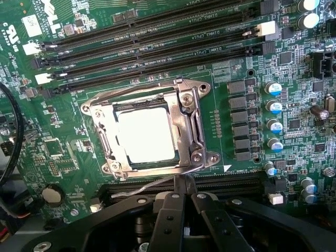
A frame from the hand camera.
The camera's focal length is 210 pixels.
the cpu near column 146, row 134, width
Use centimetres. Leave out the unit.
Answer:
4.3
